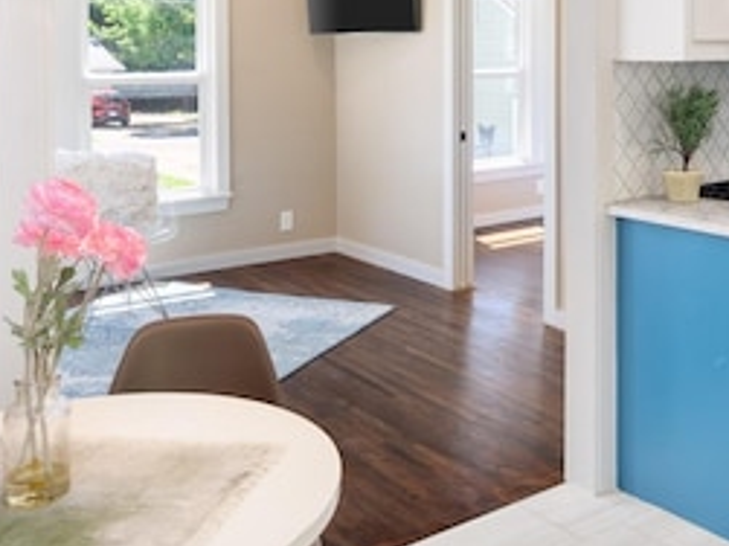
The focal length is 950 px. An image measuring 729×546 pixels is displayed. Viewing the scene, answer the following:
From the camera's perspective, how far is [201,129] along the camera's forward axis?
6.68 meters

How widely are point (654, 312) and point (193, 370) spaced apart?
1.44 metres

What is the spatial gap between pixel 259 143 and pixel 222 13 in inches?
36.1

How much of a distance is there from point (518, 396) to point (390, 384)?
590mm

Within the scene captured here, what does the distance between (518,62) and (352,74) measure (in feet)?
6.56

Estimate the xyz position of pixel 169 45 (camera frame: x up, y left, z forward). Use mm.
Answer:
(1512, 1238, 6484)

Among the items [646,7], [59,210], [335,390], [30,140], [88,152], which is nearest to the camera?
[59,210]

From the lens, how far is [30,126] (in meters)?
2.09

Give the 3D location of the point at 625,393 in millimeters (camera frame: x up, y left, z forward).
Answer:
(-398, -864, 3087)

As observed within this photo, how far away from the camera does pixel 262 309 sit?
5.71 metres

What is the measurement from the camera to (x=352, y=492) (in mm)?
3356

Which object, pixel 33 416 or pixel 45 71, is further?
pixel 45 71

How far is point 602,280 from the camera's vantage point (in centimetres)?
302

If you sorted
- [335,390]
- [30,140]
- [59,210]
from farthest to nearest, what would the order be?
[335,390] > [30,140] > [59,210]

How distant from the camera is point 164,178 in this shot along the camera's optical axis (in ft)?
21.9

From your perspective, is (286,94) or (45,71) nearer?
(45,71)

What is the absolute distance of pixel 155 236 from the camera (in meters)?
5.66

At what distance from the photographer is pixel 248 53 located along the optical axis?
664 cm

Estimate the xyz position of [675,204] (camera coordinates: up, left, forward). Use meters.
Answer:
(0.22, -1.01, 2.98)

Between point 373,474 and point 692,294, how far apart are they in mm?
1326

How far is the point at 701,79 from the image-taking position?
128 inches

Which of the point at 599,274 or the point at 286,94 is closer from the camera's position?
the point at 599,274

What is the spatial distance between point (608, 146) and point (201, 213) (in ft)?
13.5
